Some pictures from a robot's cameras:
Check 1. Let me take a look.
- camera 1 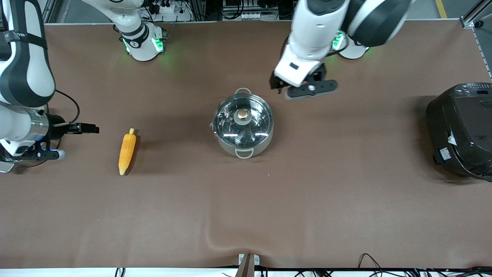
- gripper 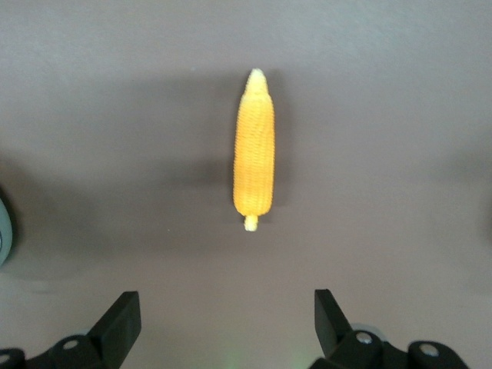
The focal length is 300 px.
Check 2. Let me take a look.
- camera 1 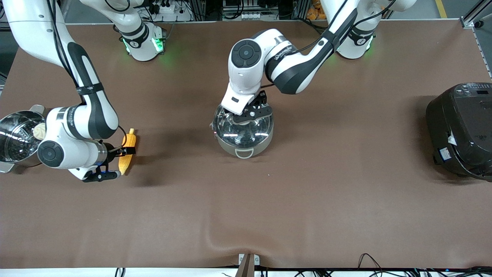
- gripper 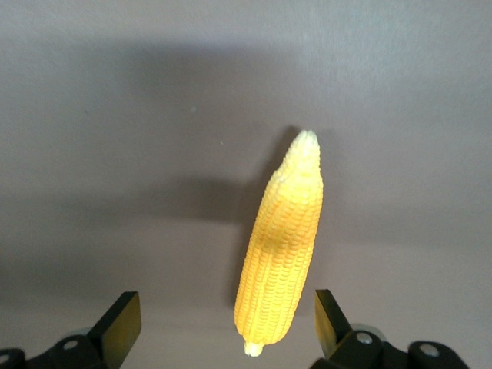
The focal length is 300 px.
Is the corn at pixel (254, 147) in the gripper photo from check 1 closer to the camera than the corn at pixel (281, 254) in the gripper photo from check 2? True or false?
false
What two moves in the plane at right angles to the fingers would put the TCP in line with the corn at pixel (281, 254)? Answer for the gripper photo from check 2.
right 1.3 in, then up 0.4 in
